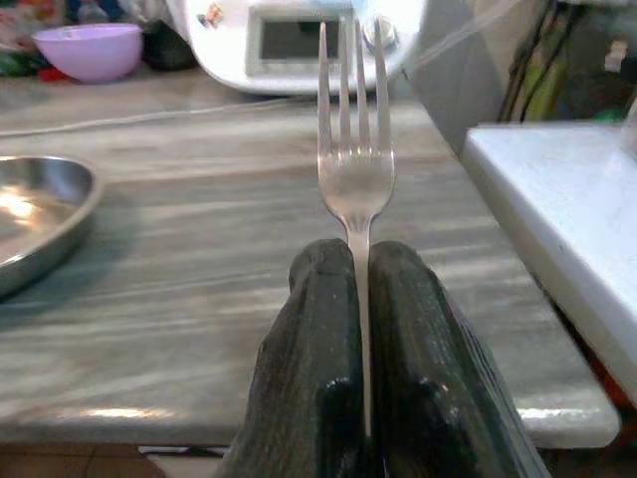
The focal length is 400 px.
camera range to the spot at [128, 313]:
7.6 in.
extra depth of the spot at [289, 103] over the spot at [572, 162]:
5.1 in.
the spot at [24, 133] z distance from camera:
16.1 in.
